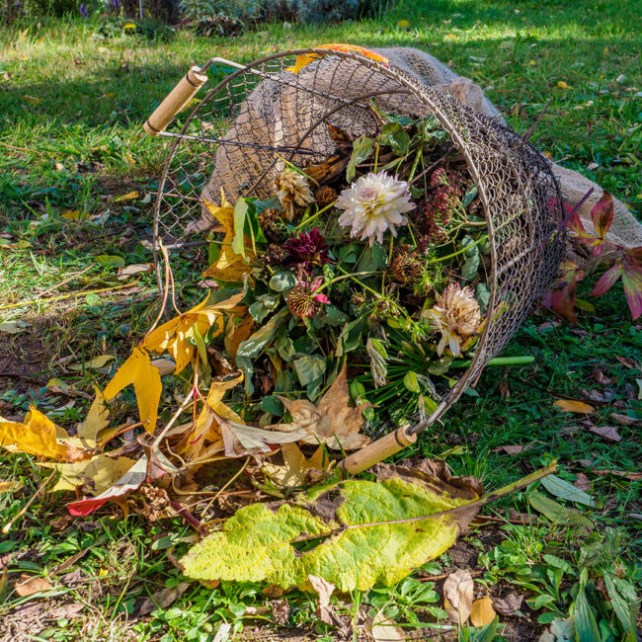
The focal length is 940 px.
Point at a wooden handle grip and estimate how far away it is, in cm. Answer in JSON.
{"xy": [376, 451], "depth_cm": 84.8}
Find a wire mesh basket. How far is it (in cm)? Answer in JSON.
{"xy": [299, 134], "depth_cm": 112.5}
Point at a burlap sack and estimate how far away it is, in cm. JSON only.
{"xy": [300, 127], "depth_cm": 113.1}
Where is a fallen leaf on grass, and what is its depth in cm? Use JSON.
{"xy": [341, 532], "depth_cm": 81.0}
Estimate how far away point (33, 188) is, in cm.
143.7
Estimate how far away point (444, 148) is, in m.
0.98
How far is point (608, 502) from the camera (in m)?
0.88
